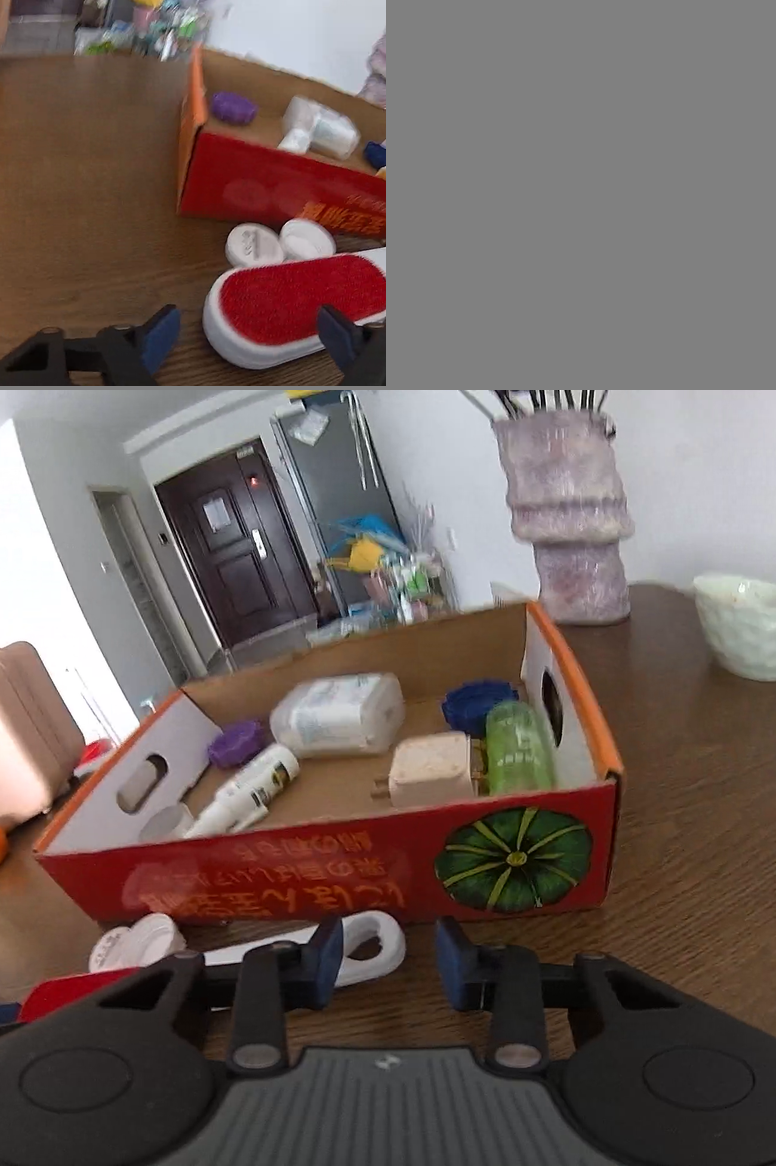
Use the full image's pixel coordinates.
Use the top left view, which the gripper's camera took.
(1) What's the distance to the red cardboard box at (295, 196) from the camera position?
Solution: 8.9 inches.
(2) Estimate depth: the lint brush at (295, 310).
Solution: 6.2 inches.
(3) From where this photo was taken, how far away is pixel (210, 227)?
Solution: 9.3 inches.
